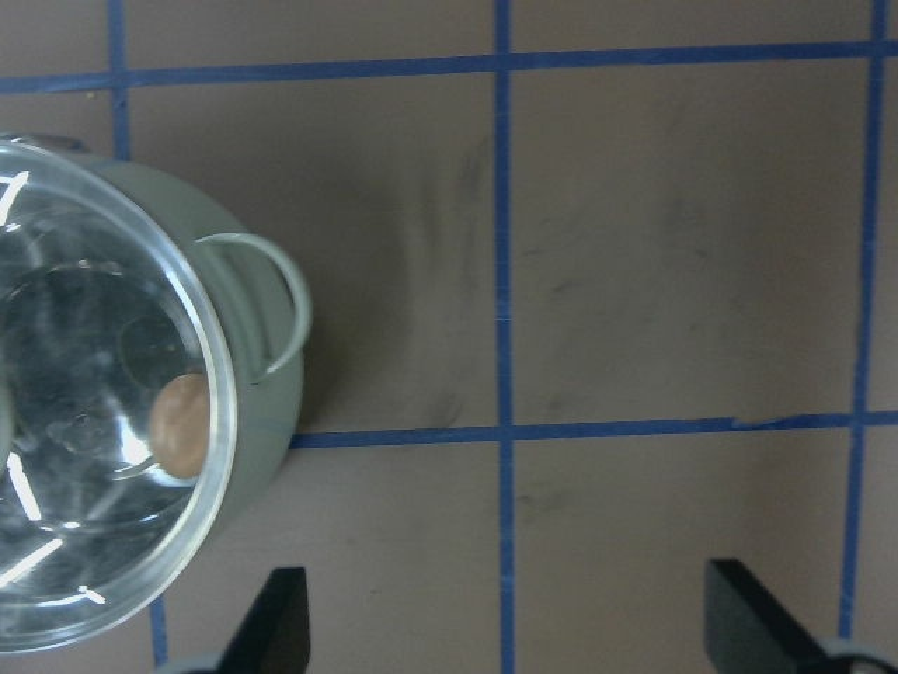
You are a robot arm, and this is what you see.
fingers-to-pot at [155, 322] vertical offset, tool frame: Up: 4.6 centimeters.
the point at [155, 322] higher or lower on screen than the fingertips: Higher.
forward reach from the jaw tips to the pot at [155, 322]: 23.3 centimeters.
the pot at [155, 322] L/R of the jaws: Left.
